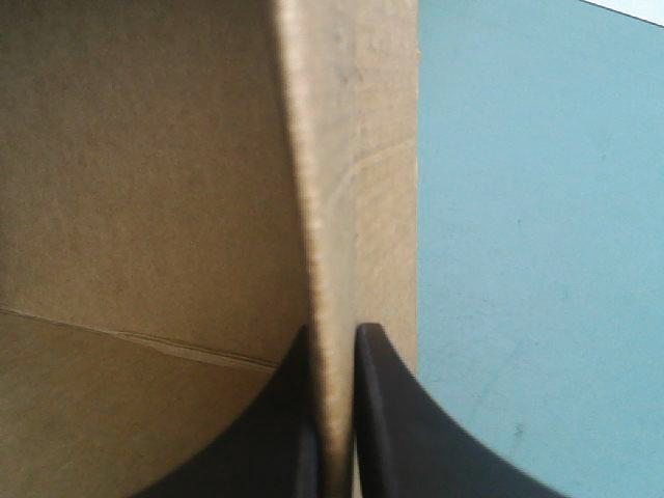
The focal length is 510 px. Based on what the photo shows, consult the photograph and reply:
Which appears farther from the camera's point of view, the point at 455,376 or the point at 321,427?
the point at 455,376

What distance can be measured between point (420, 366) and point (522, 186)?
161mm

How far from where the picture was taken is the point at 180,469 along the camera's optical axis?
66 mm

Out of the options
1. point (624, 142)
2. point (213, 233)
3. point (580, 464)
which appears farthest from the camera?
point (624, 142)

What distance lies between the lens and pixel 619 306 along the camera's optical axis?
37.4cm

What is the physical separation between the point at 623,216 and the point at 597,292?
0.07m

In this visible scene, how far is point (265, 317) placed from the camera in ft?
0.58

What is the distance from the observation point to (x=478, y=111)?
16.48 inches

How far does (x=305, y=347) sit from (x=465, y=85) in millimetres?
370

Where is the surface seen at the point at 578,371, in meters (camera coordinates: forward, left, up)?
(0.360, -0.172, -0.102)

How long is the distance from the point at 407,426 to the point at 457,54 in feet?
1.34

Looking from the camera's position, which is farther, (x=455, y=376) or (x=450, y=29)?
(x=450, y=29)

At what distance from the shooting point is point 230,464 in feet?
0.22

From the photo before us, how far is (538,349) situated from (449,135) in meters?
0.17

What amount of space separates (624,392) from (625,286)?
0.246 ft

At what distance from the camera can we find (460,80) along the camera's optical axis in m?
0.43

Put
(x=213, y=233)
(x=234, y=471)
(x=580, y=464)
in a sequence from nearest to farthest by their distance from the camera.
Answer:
(x=234, y=471) → (x=213, y=233) → (x=580, y=464)

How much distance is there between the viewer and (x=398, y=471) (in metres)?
0.06

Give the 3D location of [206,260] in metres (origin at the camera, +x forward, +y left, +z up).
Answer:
(0.177, 0.043, -0.012)

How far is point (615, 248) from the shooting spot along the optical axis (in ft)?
1.27

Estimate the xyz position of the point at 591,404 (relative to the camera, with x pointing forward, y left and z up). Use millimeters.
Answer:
(354, -178, -123)

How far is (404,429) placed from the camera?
76 millimetres

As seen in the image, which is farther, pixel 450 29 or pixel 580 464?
pixel 450 29
